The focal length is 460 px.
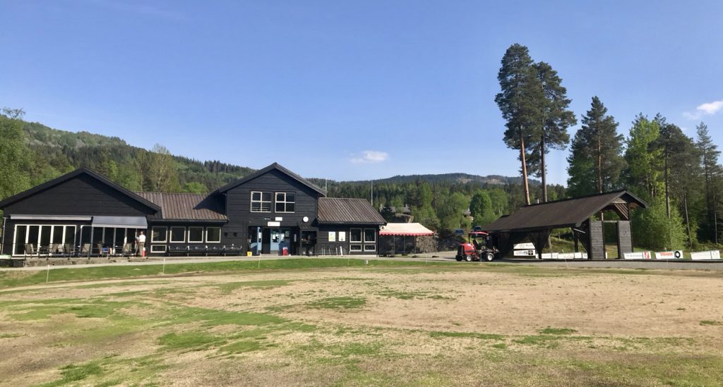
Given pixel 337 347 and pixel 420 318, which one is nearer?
pixel 337 347

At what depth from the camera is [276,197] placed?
46.2 metres

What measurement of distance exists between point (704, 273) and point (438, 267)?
53.1 feet

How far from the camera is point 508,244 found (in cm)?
4900

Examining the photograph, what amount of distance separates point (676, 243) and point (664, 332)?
60.3m

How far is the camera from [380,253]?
183ft

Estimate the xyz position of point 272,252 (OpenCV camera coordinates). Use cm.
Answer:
(-905, 601, 4616)

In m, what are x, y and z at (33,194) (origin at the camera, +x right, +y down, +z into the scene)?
(-26.97, 0.12, 37.44)

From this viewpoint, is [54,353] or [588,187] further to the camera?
[588,187]

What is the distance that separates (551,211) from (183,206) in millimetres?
36185

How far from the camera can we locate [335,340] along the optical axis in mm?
10133

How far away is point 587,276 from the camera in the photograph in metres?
24.3

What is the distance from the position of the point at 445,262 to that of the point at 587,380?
3250cm

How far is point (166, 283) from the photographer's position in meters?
23.0

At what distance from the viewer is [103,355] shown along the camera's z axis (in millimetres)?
10102

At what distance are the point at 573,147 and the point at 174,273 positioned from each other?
63.3 m

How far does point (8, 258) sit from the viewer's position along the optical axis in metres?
31.1

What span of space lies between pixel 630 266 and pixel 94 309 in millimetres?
32517

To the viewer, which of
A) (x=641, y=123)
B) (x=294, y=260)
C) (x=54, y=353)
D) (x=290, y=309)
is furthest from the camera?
(x=641, y=123)

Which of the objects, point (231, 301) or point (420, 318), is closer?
point (420, 318)

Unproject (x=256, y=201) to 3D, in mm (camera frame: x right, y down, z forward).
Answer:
(-10485, 847, 45531)

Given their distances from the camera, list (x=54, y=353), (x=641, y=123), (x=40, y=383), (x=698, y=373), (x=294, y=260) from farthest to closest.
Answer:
1. (x=641, y=123)
2. (x=294, y=260)
3. (x=54, y=353)
4. (x=40, y=383)
5. (x=698, y=373)

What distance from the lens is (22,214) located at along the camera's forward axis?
36.9 m
